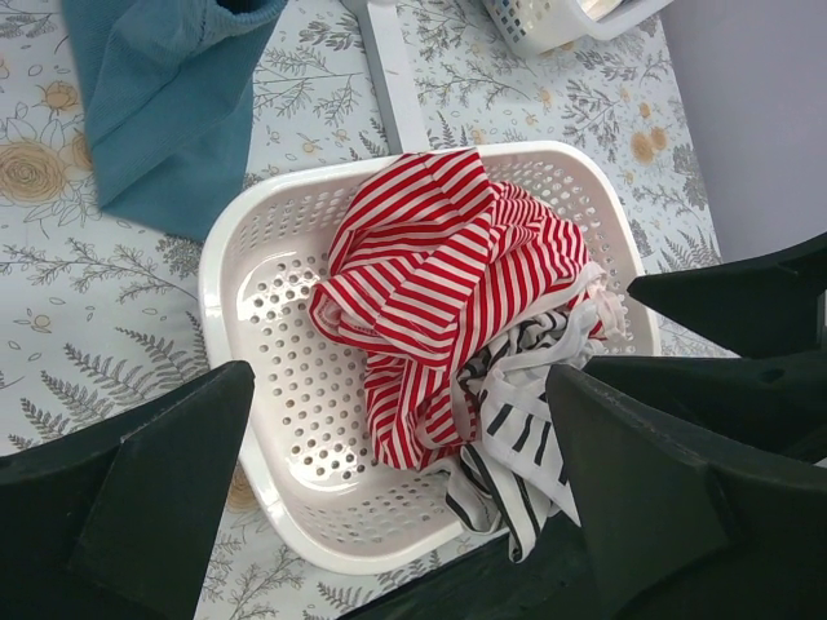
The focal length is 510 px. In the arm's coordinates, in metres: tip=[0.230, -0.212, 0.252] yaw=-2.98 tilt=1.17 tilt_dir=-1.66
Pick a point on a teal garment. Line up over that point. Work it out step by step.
Teal garment: at (164, 65)
Going straight down, the gripper lands at: (229, 404)
Gap right in the picture ≈ -0.068 m
Gap up in the picture ≈ 0.186 m
Picture right, in the arm's axes = (cos(yaw), sin(yaw)) = (cos(-2.98), sin(-2.98)) = (-0.987, -0.161)
Picture up, in the arm's axes = (-sin(yaw), cos(yaw)) = (0.161, -0.987)
Move = gap right · picture right + gap up · picture up = -0.068 · (-0.987, -0.161) + 0.186 · (0.161, -0.987) = (0.097, -0.173) m
Goal = tip + move = (0.230, -0.212) + (0.097, -0.173) = (0.327, -0.385) m
Distance to move = √(0.097² + (-0.173)²) = 0.198 m
Lined up to begin with (within 0.02 m)? 0.198 ≥ 0.02, so no
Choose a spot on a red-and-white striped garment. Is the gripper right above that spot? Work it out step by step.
Red-and-white striped garment: at (443, 252)
Going straight down, the gripper lands at: (229, 404)
Gap right in the picture ≈ 0.090 m
Gap up in the picture ≈ 0.087 m
Picture right, in the arm's axes = (cos(yaw), sin(yaw)) = (cos(-2.98), sin(-2.98)) = (-0.987, -0.161)
Picture up, in the arm's axes = (-sin(yaw), cos(yaw)) = (0.161, -0.987)
Move = gap right · picture right + gap up · picture up = 0.090 · (-0.987, -0.161) + 0.087 · (0.161, -0.987) = (-0.075, -0.100) m
Goal = tip + move = (0.230, -0.212) + (-0.075, -0.100) = (0.155, -0.312) m
Distance to move = √((-0.075)² + (-0.100)²) = 0.125 m
Lined up (within 0.02 m)? 0.125 ≥ 0.02, so no
